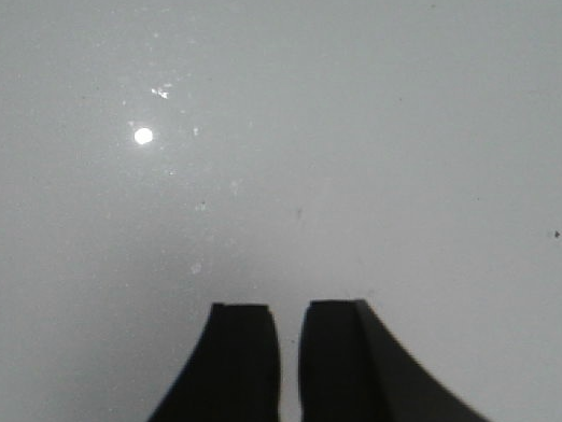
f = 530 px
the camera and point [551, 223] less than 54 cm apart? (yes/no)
Yes

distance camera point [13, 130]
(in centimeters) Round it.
34 cm

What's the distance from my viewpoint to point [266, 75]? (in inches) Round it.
14 in

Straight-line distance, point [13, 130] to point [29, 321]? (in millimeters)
125 mm

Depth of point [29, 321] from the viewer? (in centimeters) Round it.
29 cm

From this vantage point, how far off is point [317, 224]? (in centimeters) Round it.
31 cm

